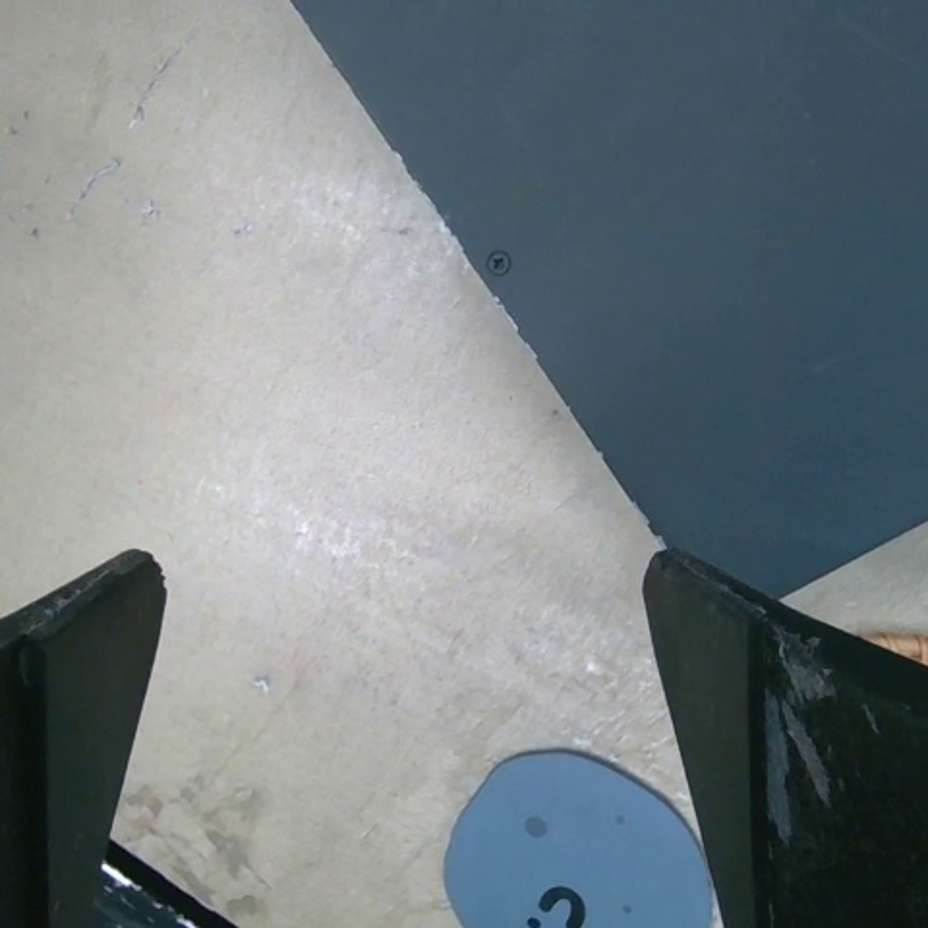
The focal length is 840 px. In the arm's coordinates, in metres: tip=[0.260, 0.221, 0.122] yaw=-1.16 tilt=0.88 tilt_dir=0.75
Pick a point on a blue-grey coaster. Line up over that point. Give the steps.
Blue-grey coaster: at (575, 855)
Spot straight below the gripper: (544, 501)
Gap right in the image ≈ 0.009 m
Gap up in the image ≈ -0.110 m
Image right, in the arm's axes = (cos(yaw), sin(yaw)) = (cos(-1.16), sin(-1.16)) = (0.399, -0.917)
Image up, in the arm's axes = (-sin(yaw), cos(yaw)) = (0.917, 0.399)
Move = gap right × image right + gap up × image up = 0.009 × (0.399, -0.917) + (-0.110) × (0.917, 0.399) = (-0.097, -0.052) m
New position = tip + move = (0.260, 0.221) + (-0.097, -0.052) = (0.163, 0.169) m
Distance to move = √((-0.097)² + (-0.052)²) = 0.110 m
Already lined up (within 0.02 m)? 0.110 ≥ 0.02, so no
